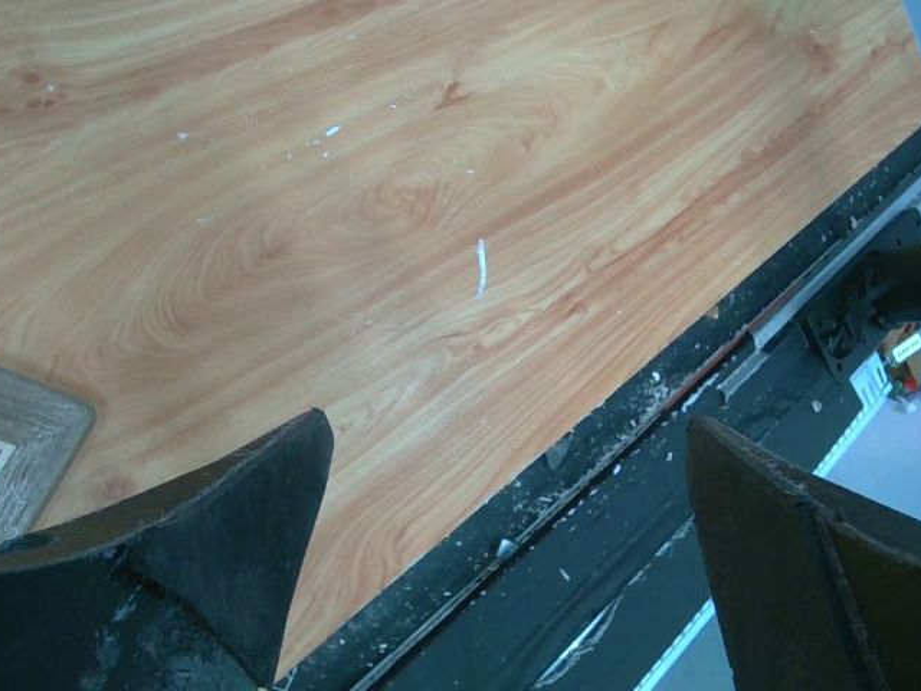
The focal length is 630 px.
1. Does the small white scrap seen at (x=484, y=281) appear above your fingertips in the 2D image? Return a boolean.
true
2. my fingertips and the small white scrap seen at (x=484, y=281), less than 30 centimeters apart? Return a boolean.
true
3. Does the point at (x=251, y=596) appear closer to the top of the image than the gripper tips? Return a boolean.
false
